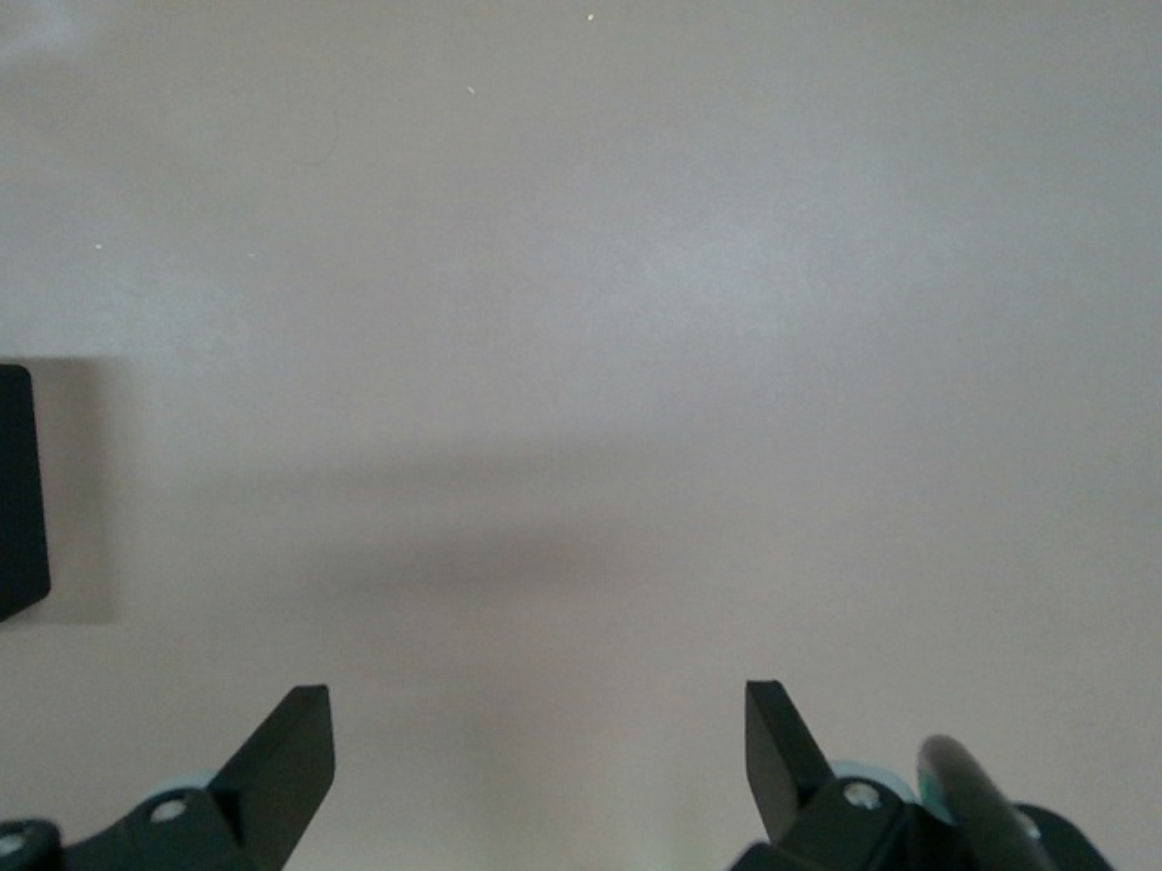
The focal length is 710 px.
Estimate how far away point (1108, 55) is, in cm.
56.1
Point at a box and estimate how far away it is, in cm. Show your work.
Pixel: (17, 490)
Opposite edges: (25, 369), (25, 608)
Size in pixels = 608 - 369 = 239 px
Actual size: about 21.9 cm
Distance from the camera = focal length * actual size / size in pixels = 710 * 21.9 / 239 = 65.1 cm
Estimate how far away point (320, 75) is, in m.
0.60
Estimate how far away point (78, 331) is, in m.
0.64
